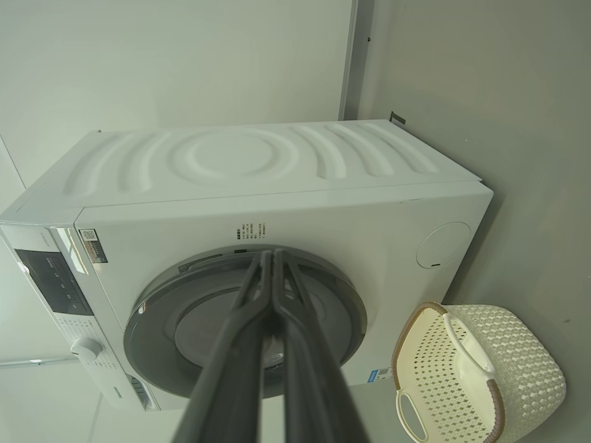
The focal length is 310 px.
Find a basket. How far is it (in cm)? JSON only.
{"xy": [475, 368], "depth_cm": 42.0}
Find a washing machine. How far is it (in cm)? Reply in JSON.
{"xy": [138, 228], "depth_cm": 44.3}
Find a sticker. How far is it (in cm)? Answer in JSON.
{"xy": [89, 237], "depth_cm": 44.1}
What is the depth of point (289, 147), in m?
0.638
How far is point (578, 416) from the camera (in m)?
0.406
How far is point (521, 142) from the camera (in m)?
0.483
